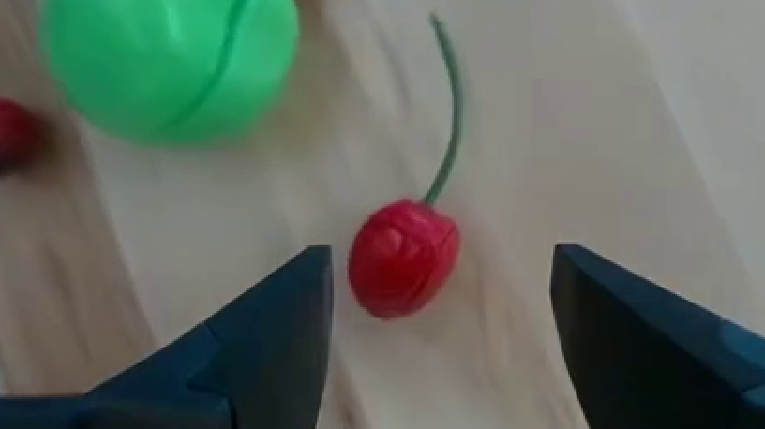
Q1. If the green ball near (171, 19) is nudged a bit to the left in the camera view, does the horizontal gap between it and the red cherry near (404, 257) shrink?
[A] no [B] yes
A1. A

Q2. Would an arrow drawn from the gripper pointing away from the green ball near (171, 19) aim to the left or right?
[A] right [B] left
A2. A

